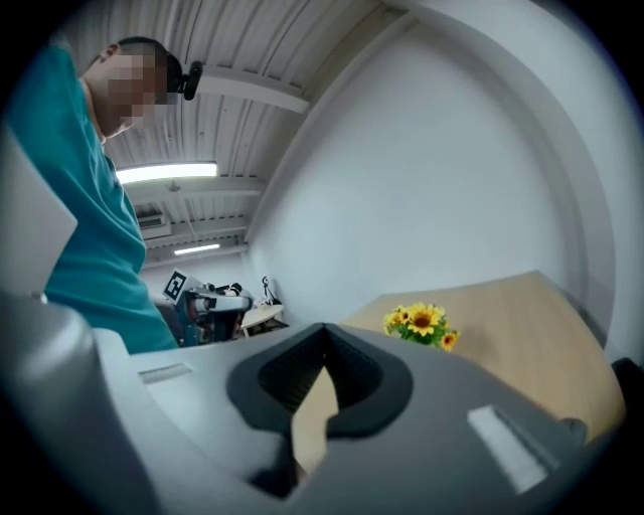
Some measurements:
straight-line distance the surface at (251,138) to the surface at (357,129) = 5 ft.
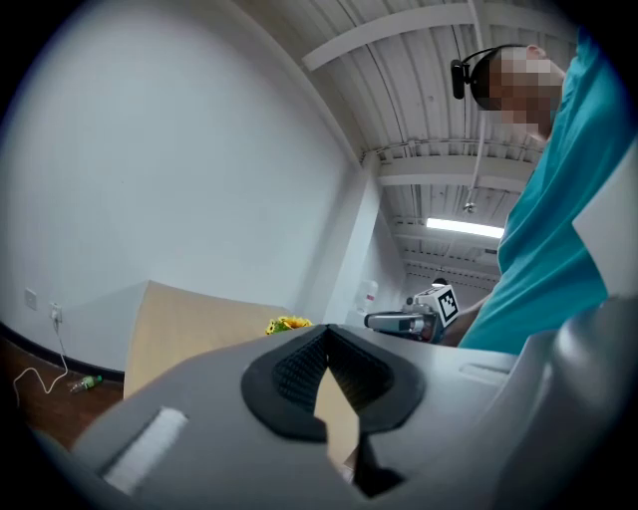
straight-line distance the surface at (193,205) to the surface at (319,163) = 4 ft.
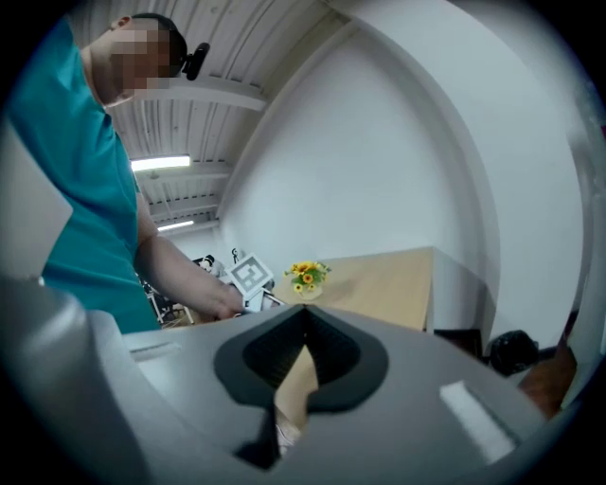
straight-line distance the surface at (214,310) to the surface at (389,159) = 4 ft.
